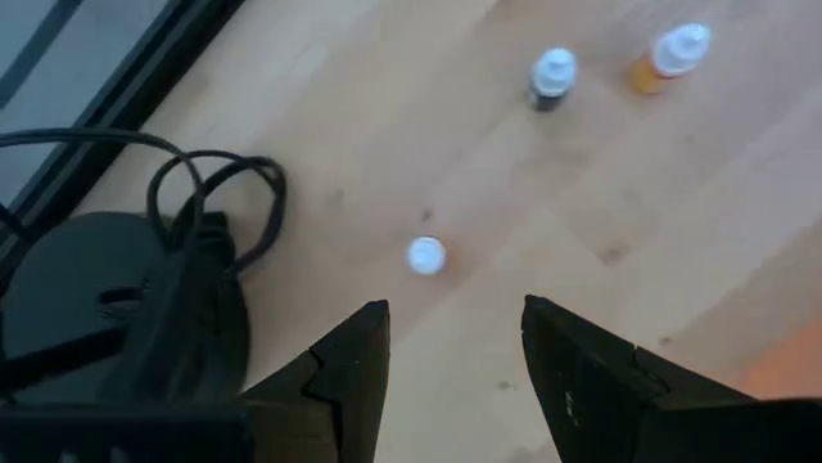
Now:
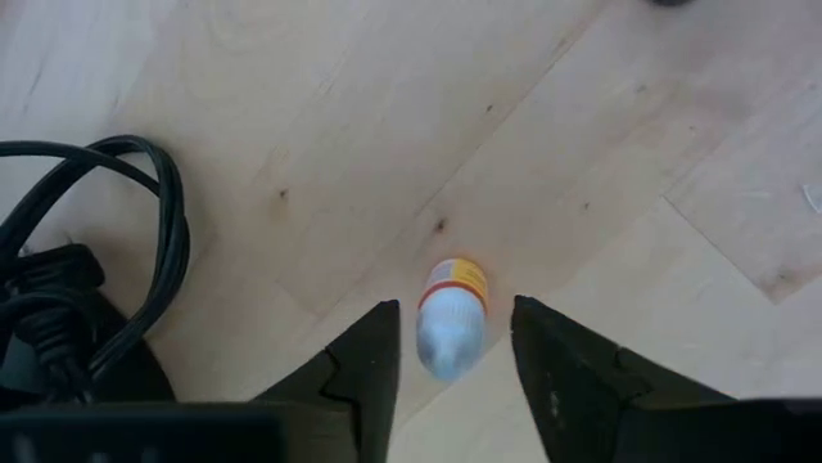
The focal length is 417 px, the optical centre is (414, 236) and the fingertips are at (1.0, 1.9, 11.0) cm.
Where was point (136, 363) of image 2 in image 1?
[235, 296]
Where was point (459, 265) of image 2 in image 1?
[433, 241]
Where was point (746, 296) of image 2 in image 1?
[592, 264]
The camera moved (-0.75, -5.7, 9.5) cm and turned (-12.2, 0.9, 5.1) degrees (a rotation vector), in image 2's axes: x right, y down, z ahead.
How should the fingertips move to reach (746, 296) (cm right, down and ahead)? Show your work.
In image 1: (592, 264)
Lens distortion: small
With the camera's turn undone = (592, 264) rotated by (12.2, -0.9, -5.1) degrees = (584, 159)
Parallax in x = 584 − 746 = -162 px
Pixels from centre = 584 − 414 = 170 px
Depth = (focal length × move right − pixels from centre × move ahead) ÷ parallax = (417 × (-0.75) − 170 × 9.5) ÷ (-162) = (-312.75 − 1615) ÷ (-162) = -1927.75 ÷ (-162) = 11.9 cm
Right of the camera = (x − centre x) × depth ÷ focal length = (746 − 414) × 11.9 ÷ 417 = 9.5 cm
Down from the camera = (y − centre y) × depth ÷ focal length = (296 − 236) × 11.9 ÷ 417 = 1.7 cm
From the fingertips = (right, down, depth) − fingertips = (9.5, 1.7, 11.9) − (1.0, 1.9, 11.0) = (8.5, -0.2, 0.9) cm
Would closing now pinch that exact spot? no
